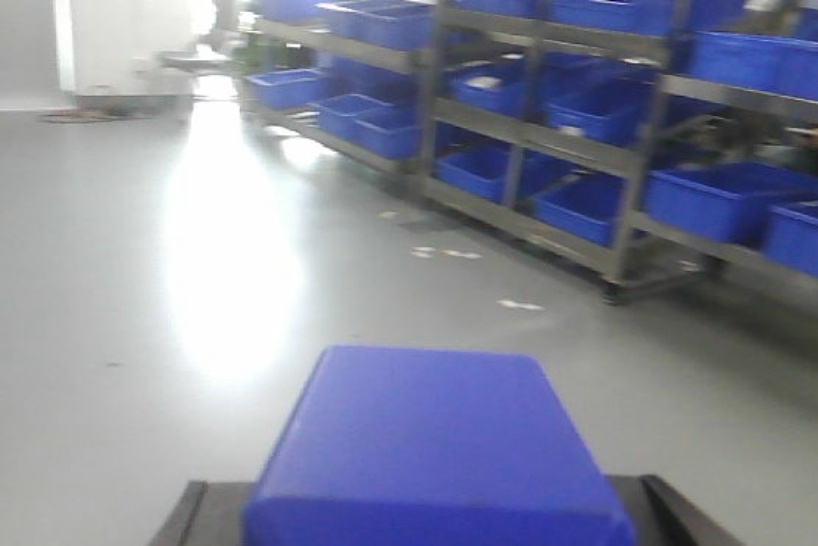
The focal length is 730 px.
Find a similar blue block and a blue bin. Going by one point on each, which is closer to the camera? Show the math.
Similar blue block: pixel (439, 533), depth ≈ 7.6 cm
Blue bin: pixel (723, 202), depth ≈ 244.3 cm
Compare the depths: 7.6 < 244.3
Closer to the camera: similar blue block
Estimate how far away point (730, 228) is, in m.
2.478
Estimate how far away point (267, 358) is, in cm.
224.7
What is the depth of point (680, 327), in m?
2.637
